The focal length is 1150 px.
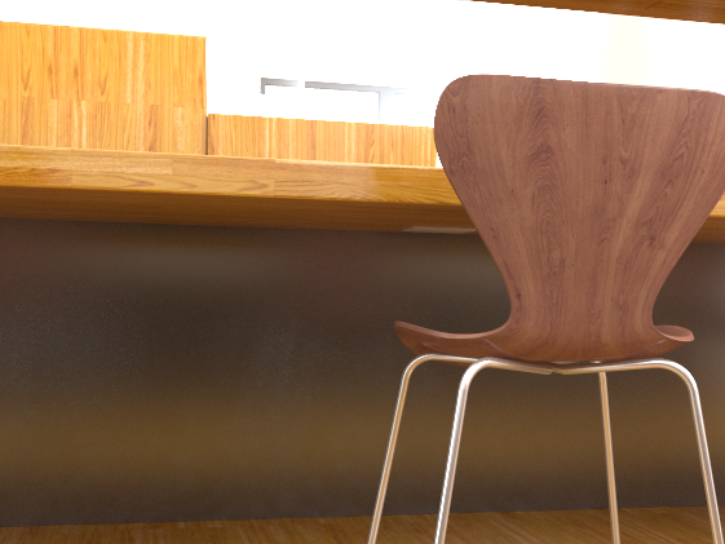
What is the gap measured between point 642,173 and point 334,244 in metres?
0.95

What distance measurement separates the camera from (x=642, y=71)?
274 cm

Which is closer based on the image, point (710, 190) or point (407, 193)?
point (710, 190)

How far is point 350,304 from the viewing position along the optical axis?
2226 millimetres

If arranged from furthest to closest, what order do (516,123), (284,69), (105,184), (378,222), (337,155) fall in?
1. (284,69)
2. (337,155)
3. (378,222)
4. (105,184)
5. (516,123)

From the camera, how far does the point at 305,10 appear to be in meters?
7.02

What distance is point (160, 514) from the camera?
7.06 feet

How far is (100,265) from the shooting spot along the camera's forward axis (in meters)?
2.14

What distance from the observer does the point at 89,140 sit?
2.37m

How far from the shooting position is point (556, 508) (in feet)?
7.55

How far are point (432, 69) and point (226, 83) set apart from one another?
1.26 meters

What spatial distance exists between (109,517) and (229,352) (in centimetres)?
38

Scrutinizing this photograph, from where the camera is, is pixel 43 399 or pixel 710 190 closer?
pixel 710 190

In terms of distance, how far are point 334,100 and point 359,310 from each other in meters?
4.95

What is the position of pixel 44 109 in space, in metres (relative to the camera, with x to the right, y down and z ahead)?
(-0.63, -0.32, 2.35)

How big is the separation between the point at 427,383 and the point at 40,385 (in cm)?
72

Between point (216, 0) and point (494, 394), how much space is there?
511 centimetres

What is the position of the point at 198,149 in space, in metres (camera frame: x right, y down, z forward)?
(-0.33, -0.25, 2.41)

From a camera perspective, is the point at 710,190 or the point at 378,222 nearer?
the point at 710,190

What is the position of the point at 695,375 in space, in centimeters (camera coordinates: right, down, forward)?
(70, 22, 236)

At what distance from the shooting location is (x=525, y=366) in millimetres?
1412

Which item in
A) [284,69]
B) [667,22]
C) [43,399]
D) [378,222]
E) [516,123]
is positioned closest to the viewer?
[516,123]

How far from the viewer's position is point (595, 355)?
1404mm
